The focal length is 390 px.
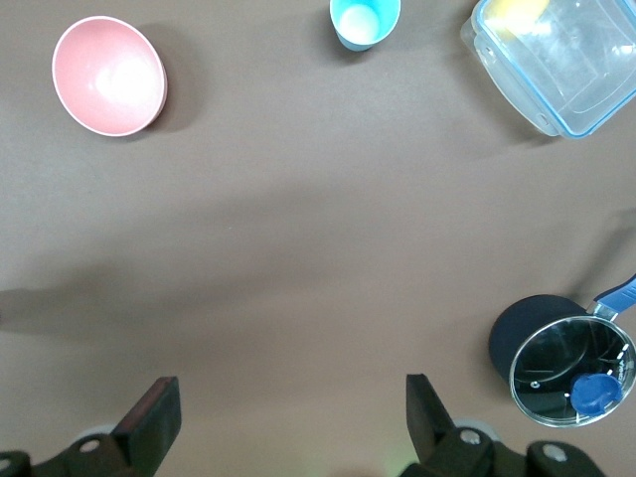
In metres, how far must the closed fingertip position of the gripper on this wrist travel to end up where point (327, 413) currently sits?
0.526

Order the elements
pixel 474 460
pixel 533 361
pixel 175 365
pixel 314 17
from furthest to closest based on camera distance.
pixel 175 365 > pixel 533 361 > pixel 314 17 > pixel 474 460

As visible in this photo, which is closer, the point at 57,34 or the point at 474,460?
the point at 474,460

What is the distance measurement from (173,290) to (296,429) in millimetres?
311

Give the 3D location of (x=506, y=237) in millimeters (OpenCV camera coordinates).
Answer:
(270, -4, 556)

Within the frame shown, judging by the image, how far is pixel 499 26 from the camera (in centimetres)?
41.8

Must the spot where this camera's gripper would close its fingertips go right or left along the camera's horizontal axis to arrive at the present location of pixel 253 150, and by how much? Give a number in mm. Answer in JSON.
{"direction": "left", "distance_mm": 81}

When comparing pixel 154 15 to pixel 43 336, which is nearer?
pixel 154 15

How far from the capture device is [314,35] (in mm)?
492

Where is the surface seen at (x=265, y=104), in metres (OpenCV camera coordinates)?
(-0.073, -0.181, 0.514)

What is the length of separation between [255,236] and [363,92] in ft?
0.812

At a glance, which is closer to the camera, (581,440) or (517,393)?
(517,393)

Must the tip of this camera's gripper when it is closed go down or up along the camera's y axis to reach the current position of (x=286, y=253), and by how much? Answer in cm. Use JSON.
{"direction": "up", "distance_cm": 3.9}

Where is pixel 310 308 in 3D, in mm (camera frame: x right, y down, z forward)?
(-15, 105, 589)

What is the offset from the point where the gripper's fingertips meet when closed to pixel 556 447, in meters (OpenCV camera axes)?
(0.070, -0.008, -0.068)

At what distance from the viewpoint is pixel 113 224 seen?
22.03 inches

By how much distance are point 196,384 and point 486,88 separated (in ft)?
2.031

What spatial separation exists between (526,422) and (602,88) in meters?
0.520

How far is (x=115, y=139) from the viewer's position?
52.9 cm

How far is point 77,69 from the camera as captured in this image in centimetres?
47.5

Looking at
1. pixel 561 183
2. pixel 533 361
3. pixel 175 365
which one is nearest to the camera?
pixel 561 183

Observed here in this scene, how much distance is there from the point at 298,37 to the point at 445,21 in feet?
0.618

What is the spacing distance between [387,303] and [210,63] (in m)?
0.419

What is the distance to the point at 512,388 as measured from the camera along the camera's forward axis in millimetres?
519

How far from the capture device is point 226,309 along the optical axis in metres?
0.591

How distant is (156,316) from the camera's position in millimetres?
596

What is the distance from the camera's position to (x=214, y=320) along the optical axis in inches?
23.47
